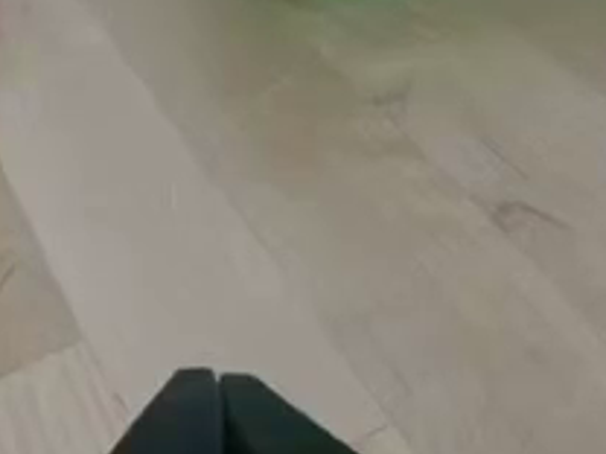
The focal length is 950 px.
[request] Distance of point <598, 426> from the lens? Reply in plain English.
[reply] Relative to the camera, point <598, 426> sits at a depth of 188 millimetres.
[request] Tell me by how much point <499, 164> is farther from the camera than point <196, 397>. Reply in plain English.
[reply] With point <196, 397> set to zero depth, point <499, 164> sits at 141 millimetres.
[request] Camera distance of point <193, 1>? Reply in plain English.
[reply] The range from the camera to point <193, 1> is 296 millimetres.
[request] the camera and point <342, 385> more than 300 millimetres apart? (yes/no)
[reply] No.
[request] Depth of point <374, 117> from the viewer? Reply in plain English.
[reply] Point <374, 117> appears at a camera distance of 253 millimetres.
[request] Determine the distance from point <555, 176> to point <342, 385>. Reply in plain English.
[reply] The real-world distance between point <555, 176> and point <342, 385> is approximately 76 millimetres.
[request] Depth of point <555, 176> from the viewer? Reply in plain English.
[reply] In camera coordinates, point <555, 176> has a depth of 233 millimetres.
